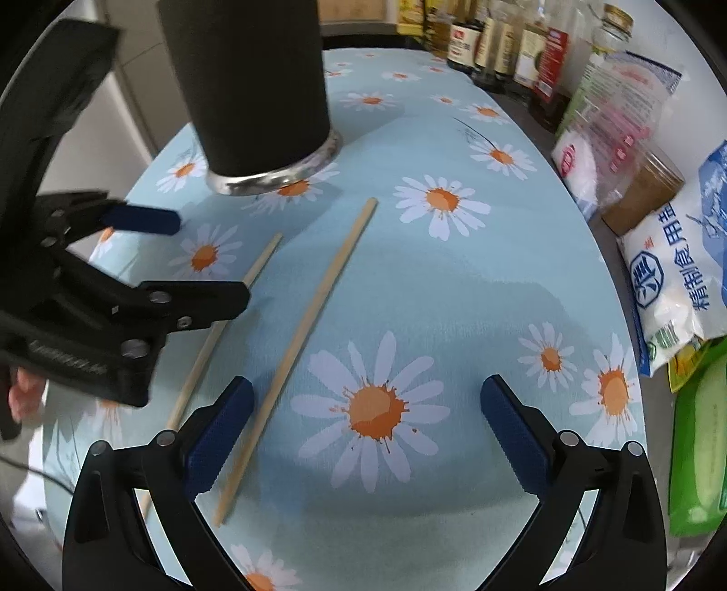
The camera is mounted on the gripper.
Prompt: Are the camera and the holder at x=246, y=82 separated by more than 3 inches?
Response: yes

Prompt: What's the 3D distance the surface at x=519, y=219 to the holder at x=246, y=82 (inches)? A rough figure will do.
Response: Estimated: 8 inches.

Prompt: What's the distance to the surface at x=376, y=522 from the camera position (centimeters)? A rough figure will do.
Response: 9 centimeters or so.

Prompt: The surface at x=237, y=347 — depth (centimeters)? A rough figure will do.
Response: It's 13 centimeters away.

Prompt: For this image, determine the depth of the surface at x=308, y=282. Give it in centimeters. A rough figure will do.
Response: About 14 centimeters from the camera.

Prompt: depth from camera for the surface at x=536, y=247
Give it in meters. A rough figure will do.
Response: Roughly 0.15 meters from the viewpoint.

